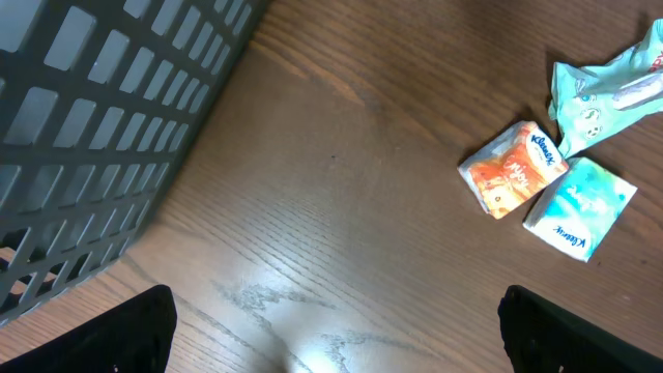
| closer to viewer the point at (59, 330) vs the point at (23, 78) | The point at (23, 78) |
| the point at (353, 192) observed depth | 31.4 cm |
| estimated 3D distance, the point at (59, 330) to the point at (208, 106) | 27.3 cm |
